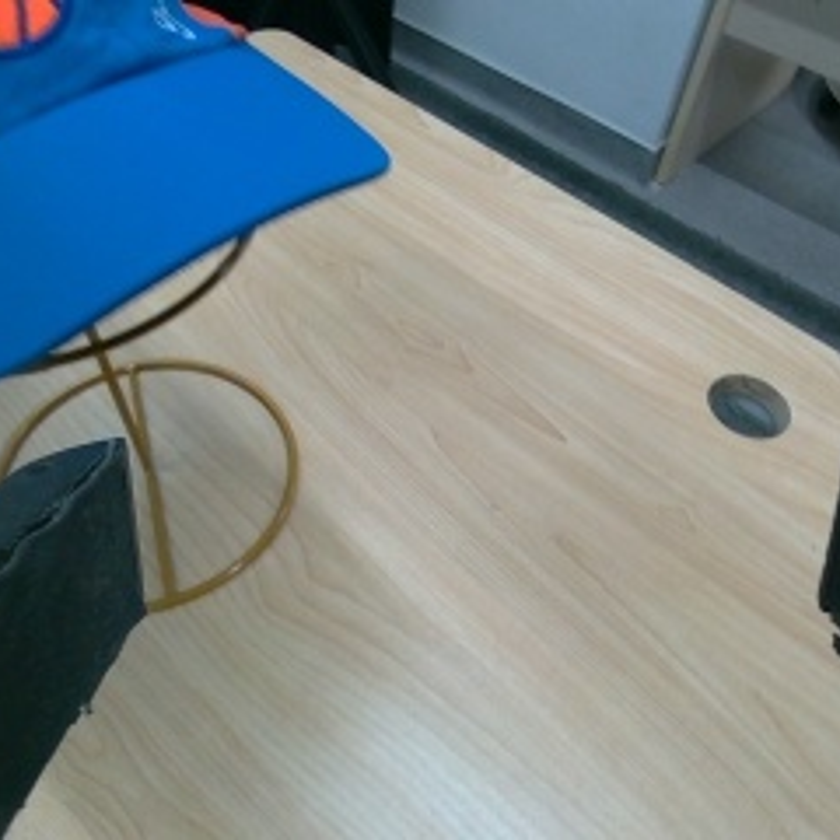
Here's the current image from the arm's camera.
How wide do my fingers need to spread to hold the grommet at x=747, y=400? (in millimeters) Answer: 47 mm
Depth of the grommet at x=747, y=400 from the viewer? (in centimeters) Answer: 46.0 cm
